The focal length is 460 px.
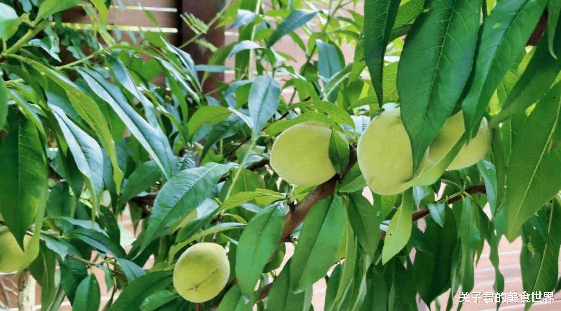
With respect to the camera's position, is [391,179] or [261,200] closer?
[391,179]

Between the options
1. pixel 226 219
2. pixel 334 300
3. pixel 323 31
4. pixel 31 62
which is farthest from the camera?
pixel 323 31

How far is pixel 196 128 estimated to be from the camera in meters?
0.47

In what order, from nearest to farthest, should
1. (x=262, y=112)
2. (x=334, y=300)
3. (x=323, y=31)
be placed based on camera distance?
1. (x=334, y=300)
2. (x=262, y=112)
3. (x=323, y=31)

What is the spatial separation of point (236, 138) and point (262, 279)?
35 cm

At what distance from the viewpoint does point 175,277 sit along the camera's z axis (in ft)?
1.24

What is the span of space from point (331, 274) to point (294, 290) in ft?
0.36

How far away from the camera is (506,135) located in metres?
0.27

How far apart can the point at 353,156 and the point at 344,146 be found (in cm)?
1

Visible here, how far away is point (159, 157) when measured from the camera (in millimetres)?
367

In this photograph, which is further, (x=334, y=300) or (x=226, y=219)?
(x=226, y=219)

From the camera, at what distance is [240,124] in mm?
528

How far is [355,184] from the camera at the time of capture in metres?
0.26

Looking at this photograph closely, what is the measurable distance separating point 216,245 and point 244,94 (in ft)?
0.82

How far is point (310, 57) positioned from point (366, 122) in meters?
0.40

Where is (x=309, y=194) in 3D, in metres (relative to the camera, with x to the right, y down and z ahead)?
(0.02, 0.03, 0.31)

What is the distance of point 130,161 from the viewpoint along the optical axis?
604 millimetres

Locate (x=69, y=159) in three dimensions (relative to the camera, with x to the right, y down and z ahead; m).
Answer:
(-0.17, 0.00, 0.37)

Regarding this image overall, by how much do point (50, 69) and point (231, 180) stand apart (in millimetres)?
257

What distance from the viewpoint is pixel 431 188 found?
18.2 inches

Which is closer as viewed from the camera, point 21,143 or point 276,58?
point 21,143

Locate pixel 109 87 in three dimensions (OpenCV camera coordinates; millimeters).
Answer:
(-142, -56, 385)

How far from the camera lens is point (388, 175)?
215mm
